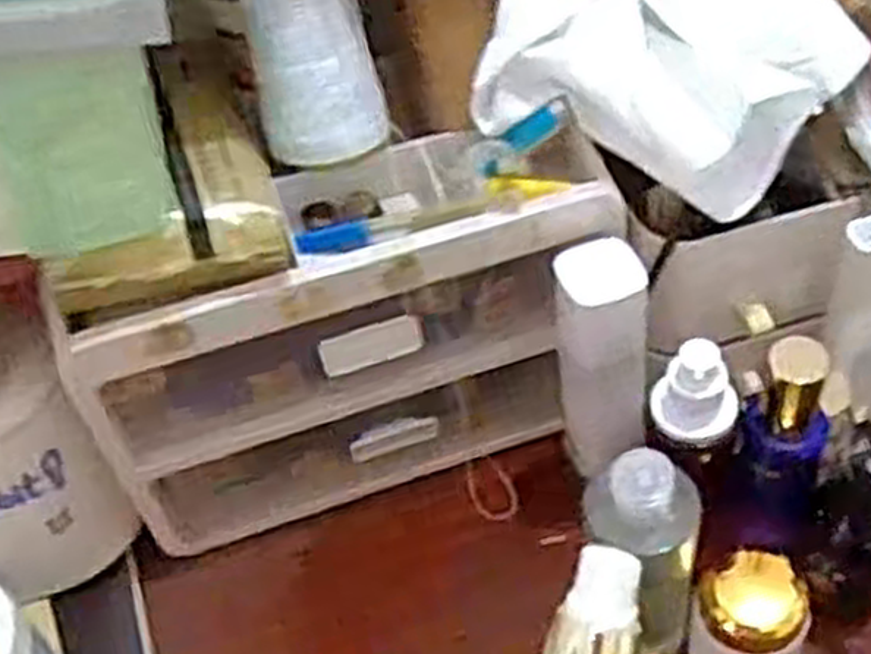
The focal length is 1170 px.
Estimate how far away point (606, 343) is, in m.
0.603
